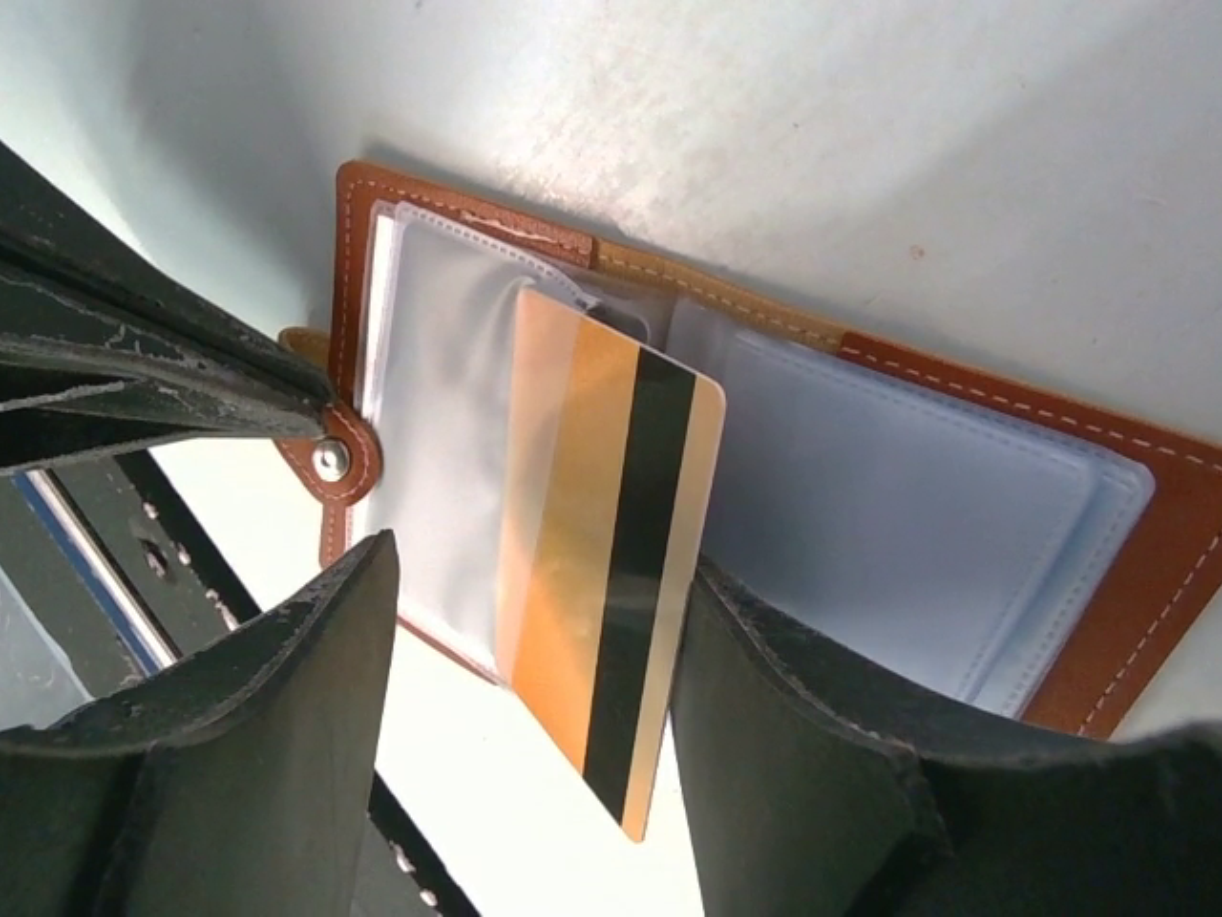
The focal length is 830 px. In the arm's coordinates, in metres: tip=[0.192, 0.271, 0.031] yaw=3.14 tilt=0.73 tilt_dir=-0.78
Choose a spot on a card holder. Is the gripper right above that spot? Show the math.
Card holder: at (1215, 501)
Where the gripper would land: (530, 548)
Error right in the picture ≈ 0.096 m
Error up in the picture ≈ 0.026 m
Picture right, in the arm's axes = (cos(yaw), sin(yaw)) = (cos(3.14), sin(3.14)) = (-1.000, 0.002)
Picture up, in the arm's axes = (-sin(yaw), cos(yaw)) = (-0.002, -1.000)
Move = error right × picture right + error up × picture up = 0.096 × (-1.000, 0.002) + 0.026 × (-0.002, -1.000) = (-0.096, -0.026) m
Goal = tip + move = (0.192, 0.271) + (-0.096, -0.026) = (0.096, 0.245) m
Distance to move = √((-0.096)² + (-0.026)²) = 0.099 m
Lined up (within 0.02 m)? 0.099 ≥ 0.02, so no
